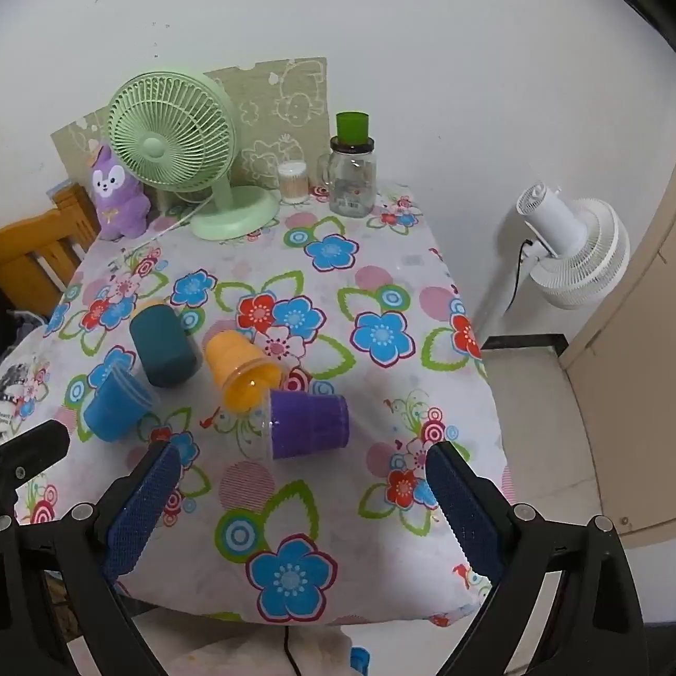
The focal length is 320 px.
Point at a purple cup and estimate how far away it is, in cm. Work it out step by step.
Position in the image: (303, 423)
Opposite edges: (306, 392), (306, 454)
Span in the image = 454 - 392 = 62 px
Real span ≈ 5.7 cm
Distance = focal length * real span / span in the image = 320 * 5.7 / 62 = 29.4 cm
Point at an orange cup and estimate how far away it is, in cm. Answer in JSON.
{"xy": [242, 369], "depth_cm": 29.9}
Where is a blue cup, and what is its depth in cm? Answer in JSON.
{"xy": [121, 400], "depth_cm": 30.8}
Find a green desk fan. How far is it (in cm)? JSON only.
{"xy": [173, 130], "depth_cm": 31.2}
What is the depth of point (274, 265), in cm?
47.8
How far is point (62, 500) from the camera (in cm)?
29.8
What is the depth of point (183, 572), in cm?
25.8
